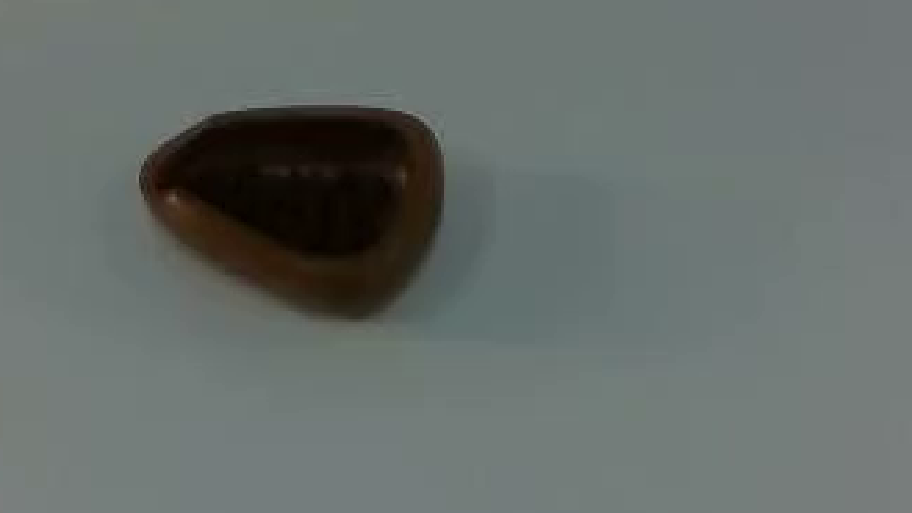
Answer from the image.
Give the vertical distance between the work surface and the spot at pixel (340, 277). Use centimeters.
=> 1.9 cm
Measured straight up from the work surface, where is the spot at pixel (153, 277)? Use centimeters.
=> 0.0 cm
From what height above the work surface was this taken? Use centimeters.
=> 38.6 cm
